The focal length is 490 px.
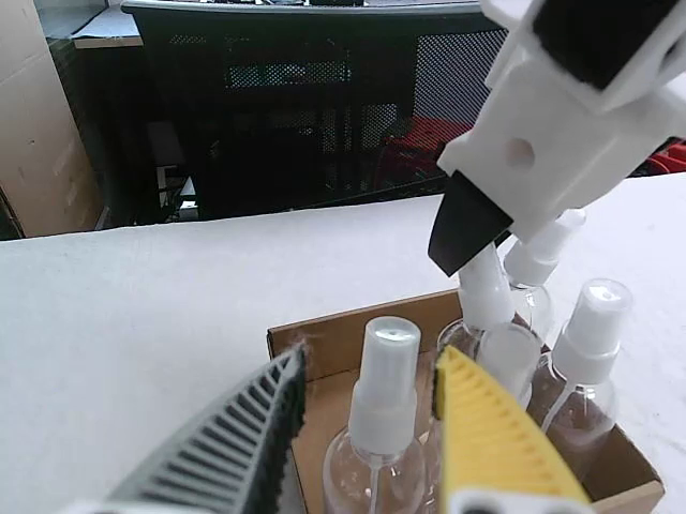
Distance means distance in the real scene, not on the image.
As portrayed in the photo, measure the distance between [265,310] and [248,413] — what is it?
12.46 inches

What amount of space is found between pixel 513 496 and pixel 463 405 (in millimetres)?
25

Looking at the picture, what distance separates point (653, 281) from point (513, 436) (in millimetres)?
430

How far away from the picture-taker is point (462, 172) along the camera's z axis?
0.145 metres

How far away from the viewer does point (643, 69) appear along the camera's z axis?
98mm

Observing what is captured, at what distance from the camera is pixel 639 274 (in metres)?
0.446

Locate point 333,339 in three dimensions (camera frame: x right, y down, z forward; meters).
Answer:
(-0.002, 0.059, 0.335)

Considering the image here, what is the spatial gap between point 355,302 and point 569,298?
0.185 metres

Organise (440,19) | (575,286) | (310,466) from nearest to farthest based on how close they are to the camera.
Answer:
(310,466) → (575,286) → (440,19)

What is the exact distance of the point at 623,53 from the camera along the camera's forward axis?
0.097 m

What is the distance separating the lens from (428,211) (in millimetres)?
531

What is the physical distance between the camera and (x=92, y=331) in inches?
15.15

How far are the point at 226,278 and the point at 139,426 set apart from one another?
0.496ft

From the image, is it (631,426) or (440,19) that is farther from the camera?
(440,19)

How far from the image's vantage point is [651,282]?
17.28 inches

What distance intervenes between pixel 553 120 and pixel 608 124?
0.039ft

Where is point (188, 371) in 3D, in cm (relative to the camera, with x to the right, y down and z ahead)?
(-10.9, 8.5, 35.7)

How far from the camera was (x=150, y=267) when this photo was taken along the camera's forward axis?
0.447m

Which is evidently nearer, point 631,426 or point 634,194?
point 631,426

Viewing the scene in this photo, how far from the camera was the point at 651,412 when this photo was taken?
337mm

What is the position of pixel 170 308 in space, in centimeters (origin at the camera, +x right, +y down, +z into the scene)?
(-13.9, 4.5, 40.7)

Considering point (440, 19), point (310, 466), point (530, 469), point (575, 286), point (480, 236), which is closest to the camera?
point (530, 469)

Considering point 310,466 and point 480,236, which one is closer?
point 480,236
